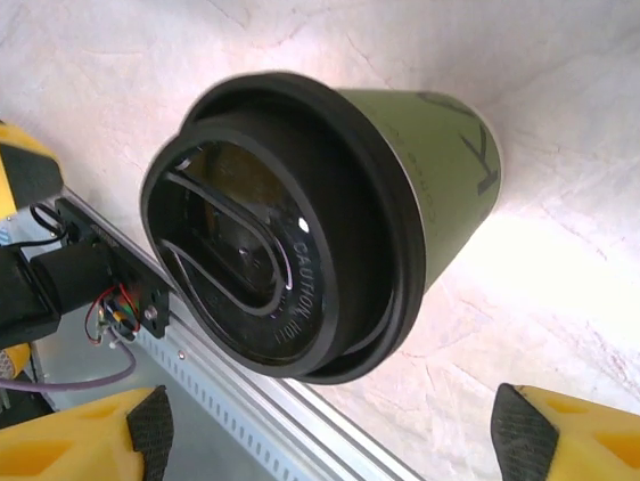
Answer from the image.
Q1. What depth would a depth sensor at the camera report for the spot at [92, 288]? In cm, please.
A1. about 43.7 centimetres

Q2. what depth is the spot at [357, 70] at
In cm, please.
A2. about 21.3 centimetres

Q3. Say how far the spot at [476, 288] is from the spot at [357, 70]. In cm, please.
A3. about 11.9 centimetres

Q4. does the spot at [162, 18] sit closer to the lens than the spot at [468, 1] does
Answer yes or no.
A4. no

Q5. What is the distance between the camera and the spot at [476, 288]? In cm, please.
A5. about 21.2 centimetres

Q6. How far is it from the spot at [162, 18] over to the spot at [92, 288]? In cm, please.
A6. about 26.8 centimetres

Q7. Guess how far the spot at [339, 298] is from the lens. In cm, please.
A7. about 9.7 centimetres

